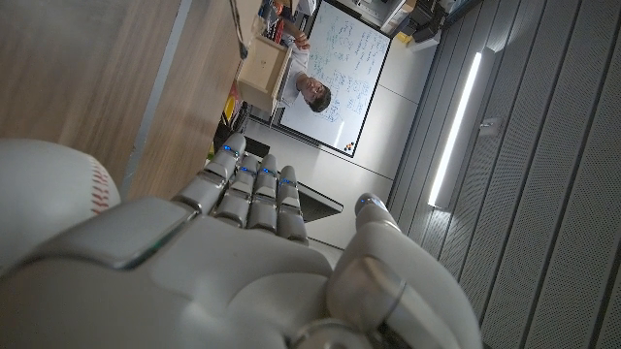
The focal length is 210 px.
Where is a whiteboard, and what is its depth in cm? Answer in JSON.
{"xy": [350, 45], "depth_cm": 205.7}
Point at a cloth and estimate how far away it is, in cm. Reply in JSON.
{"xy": [303, 57], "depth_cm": 160.4}
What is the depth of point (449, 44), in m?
2.264
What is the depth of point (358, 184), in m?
2.356
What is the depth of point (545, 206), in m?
1.144
